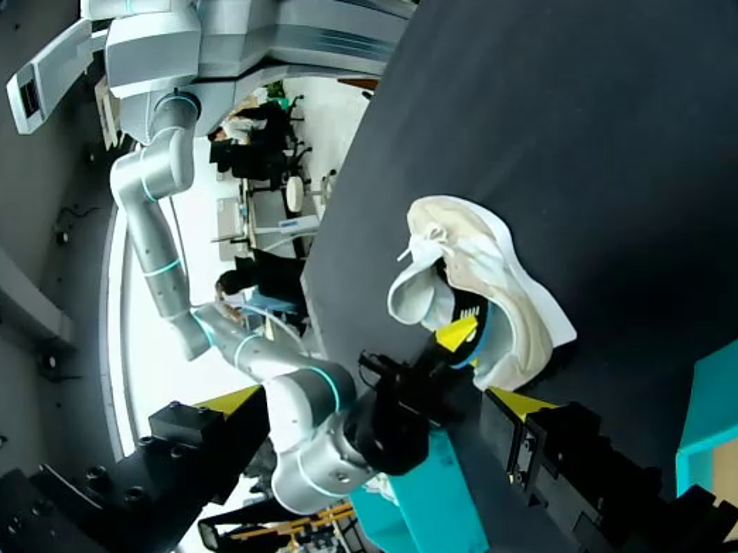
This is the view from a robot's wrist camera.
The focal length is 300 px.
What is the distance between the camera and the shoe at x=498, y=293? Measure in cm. 27.1cm.
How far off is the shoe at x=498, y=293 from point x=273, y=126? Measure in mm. 3963mm.
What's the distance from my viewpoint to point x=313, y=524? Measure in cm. 188.7cm.
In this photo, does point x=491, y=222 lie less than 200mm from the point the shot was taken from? Nope.
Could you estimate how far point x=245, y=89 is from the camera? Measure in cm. 65.0cm.
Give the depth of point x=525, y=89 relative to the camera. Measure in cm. 26.6cm.
